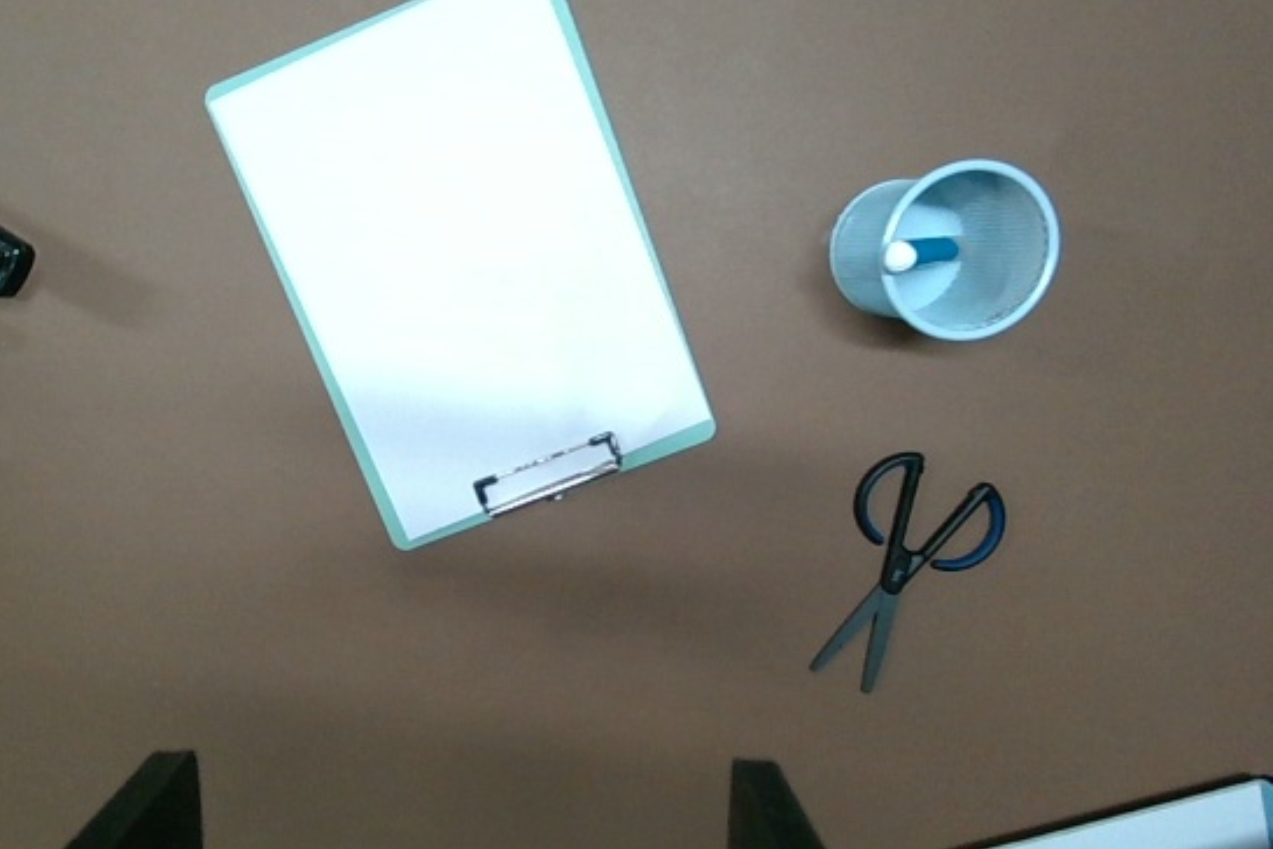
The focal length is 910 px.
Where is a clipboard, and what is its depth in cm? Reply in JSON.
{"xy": [425, 157], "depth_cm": 54.4}
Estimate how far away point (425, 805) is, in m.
0.631
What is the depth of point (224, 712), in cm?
62.2
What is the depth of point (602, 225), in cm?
54.9
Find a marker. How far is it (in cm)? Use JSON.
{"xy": [908, 250], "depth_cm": 43.4}
